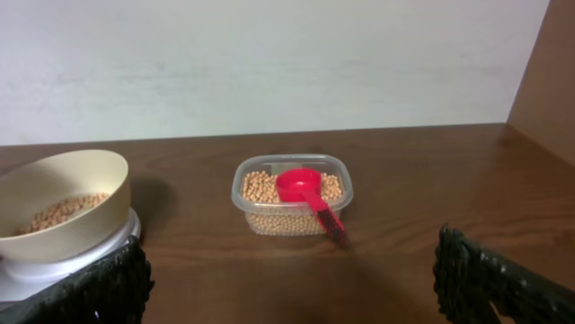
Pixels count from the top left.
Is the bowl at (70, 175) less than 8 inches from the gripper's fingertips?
No.

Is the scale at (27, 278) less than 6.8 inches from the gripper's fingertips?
No.

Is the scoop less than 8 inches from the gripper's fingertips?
No.

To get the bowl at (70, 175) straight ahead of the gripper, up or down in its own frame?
Down.

